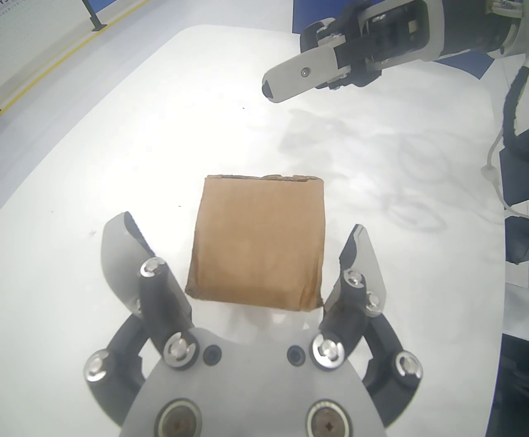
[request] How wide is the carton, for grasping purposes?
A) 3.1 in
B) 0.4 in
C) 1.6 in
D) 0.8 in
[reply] A)
